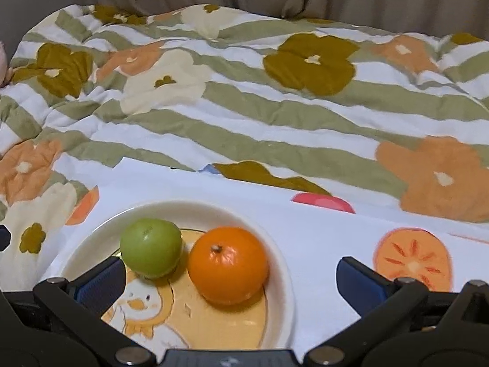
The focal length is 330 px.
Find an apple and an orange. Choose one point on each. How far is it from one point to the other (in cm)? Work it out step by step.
Apple: at (152, 244), depth ~ 25.5 cm
Orange: at (228, 268), depth ~ 23.2 cm
Offset in the image plane ~ 6.2 cm
Depth offset = 25.5 - 23.2 = 2.3 cm
Total distance = sqrt(offset in the image plane**2 + depth offset**2) = sqrt(6.2**2 + 2.3**2) = 6.6 cm
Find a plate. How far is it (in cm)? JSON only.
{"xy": [192, 322], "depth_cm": 25.0}
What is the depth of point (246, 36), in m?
1.007
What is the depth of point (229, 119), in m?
0.741
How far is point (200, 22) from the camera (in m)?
1.127
